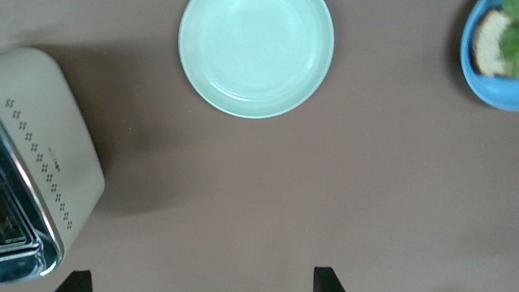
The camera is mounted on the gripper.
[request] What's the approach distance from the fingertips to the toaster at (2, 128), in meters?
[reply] 0.208 m
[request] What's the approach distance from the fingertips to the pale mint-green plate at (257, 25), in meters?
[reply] 0.342 m
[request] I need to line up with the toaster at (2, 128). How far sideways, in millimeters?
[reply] 215 mm left
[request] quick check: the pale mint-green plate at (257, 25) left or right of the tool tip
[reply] right
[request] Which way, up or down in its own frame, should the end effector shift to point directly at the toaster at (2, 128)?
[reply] up
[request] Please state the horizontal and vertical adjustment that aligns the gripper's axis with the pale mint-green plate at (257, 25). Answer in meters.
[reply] 0.047 m right; 0.177 m up
